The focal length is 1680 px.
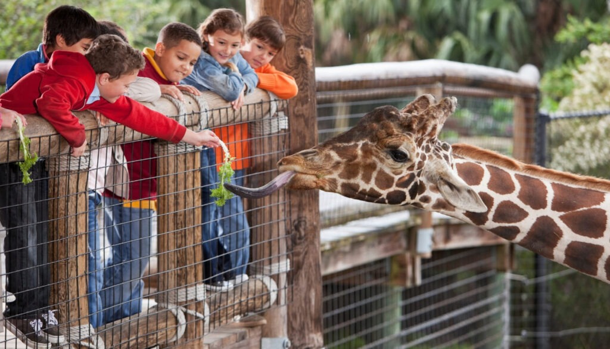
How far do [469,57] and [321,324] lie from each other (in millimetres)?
31736

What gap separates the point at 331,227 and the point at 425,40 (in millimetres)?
30817

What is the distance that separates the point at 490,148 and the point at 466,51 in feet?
81.7

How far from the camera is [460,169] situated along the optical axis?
809 centimetres

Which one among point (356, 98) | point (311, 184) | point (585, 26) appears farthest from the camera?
point (585, 26)

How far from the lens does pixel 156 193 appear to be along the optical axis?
24.1ft

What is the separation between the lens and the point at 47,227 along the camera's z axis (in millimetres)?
6367

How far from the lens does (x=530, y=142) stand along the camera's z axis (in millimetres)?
15914

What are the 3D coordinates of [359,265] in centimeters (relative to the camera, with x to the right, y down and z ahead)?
(47, 77, 1437)

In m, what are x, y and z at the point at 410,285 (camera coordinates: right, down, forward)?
(0.88, 0.92, 14.02)

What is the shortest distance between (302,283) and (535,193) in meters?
1.47

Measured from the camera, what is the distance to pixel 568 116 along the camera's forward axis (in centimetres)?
1606

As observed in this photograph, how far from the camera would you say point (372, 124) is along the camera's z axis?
299 inches

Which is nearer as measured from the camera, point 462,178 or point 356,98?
point 462,178

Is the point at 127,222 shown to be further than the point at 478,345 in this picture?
No

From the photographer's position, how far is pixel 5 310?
20.3ft

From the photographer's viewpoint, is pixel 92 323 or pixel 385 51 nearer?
pixel 92 323

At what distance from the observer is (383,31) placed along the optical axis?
144 feet

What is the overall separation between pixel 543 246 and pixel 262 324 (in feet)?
5.04

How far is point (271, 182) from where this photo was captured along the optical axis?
286 inches

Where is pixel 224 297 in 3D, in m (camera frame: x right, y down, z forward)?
(-0.38, 0.58, 7.98)

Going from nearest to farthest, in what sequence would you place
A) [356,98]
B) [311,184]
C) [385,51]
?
[311,184] < [356,98] < [385,51]

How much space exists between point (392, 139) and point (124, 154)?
3.94 feet
